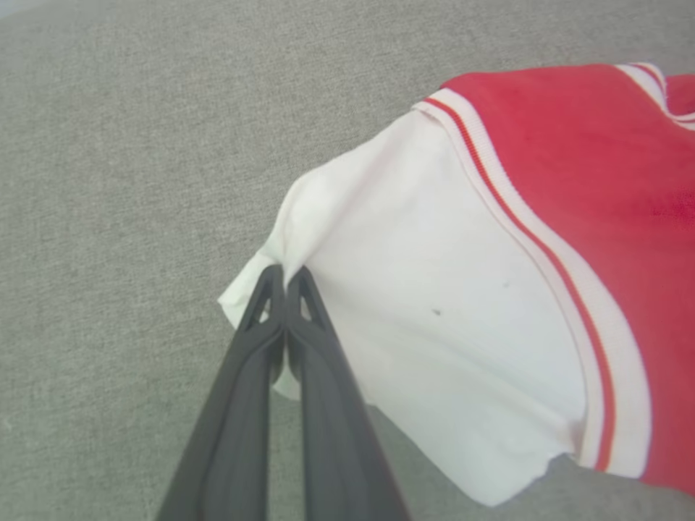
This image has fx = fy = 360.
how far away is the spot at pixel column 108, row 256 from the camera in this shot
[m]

0.147 meters

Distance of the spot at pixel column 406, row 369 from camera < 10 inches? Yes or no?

yes

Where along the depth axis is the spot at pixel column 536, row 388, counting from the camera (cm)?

12.8 centimeters

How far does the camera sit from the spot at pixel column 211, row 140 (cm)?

16.4 centimeters

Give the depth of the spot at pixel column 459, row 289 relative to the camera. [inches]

5.3 inches

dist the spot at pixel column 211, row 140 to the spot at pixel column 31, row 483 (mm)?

166 millimeters

